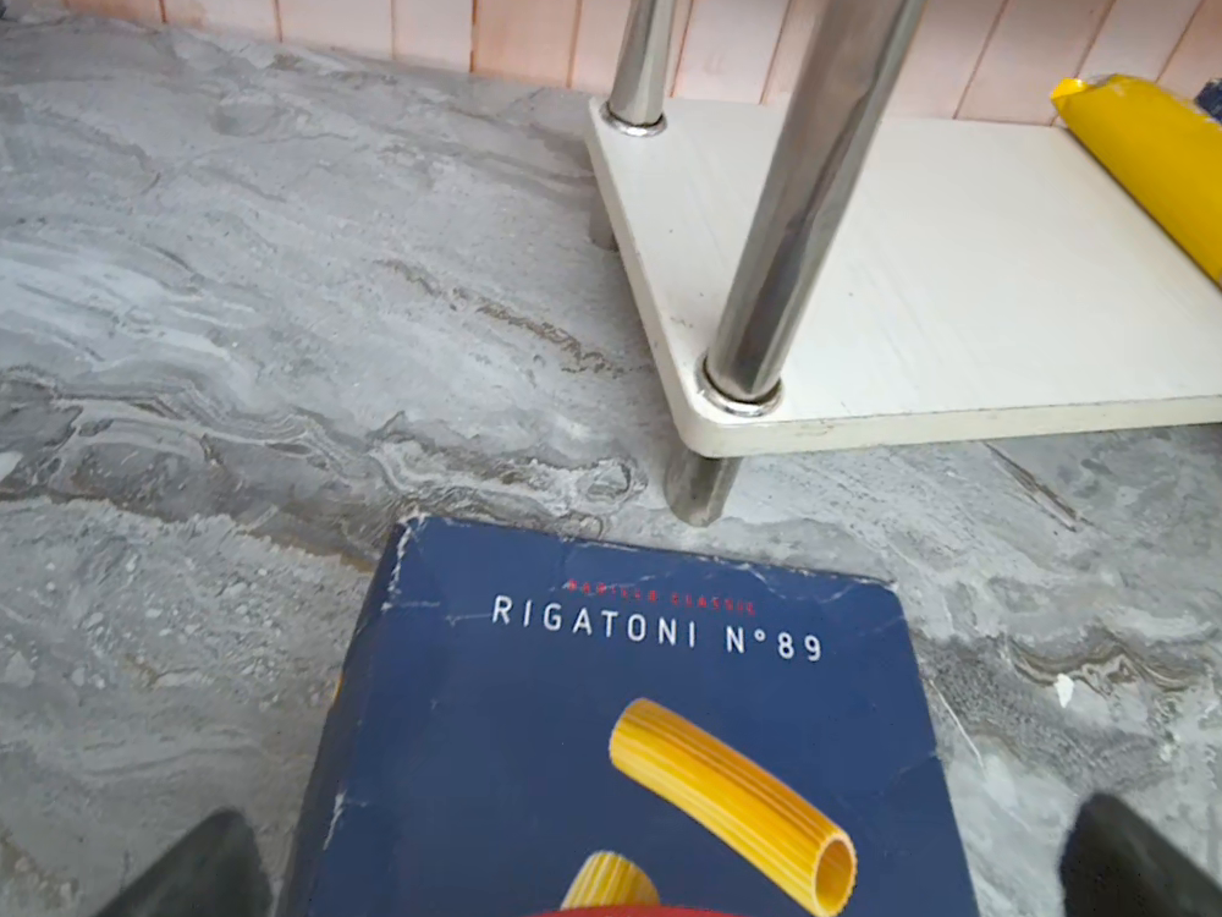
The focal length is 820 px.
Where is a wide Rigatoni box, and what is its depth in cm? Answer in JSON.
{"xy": [626, 701], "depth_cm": 19.7}
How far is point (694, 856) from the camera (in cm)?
17.7
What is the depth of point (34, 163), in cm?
37.5
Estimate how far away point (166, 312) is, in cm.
33.3
